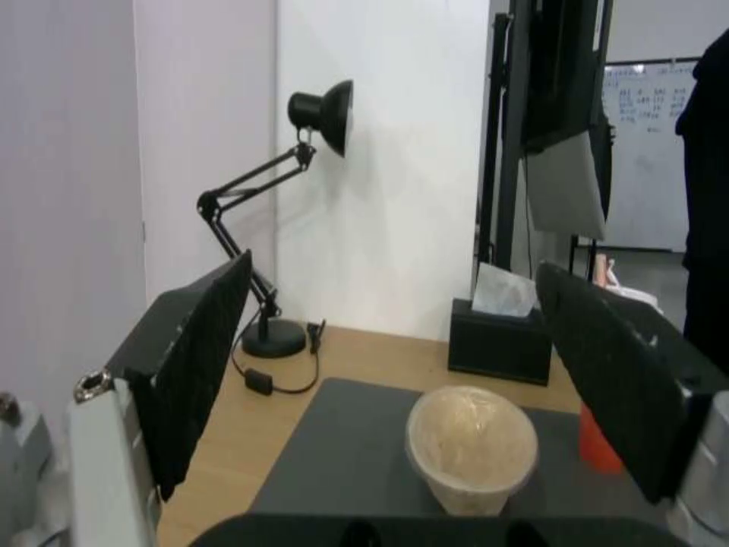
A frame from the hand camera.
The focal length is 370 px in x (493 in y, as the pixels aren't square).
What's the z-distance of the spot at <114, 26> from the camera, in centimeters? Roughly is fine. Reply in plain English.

I'd estimate 94 centimeters.

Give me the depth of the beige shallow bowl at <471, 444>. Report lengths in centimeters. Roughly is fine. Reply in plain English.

Somewhere near 50 centimeters.

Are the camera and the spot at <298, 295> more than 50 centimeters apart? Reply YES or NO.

YES

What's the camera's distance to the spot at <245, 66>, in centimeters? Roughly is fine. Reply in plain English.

I'd estimate 96 centimeters.

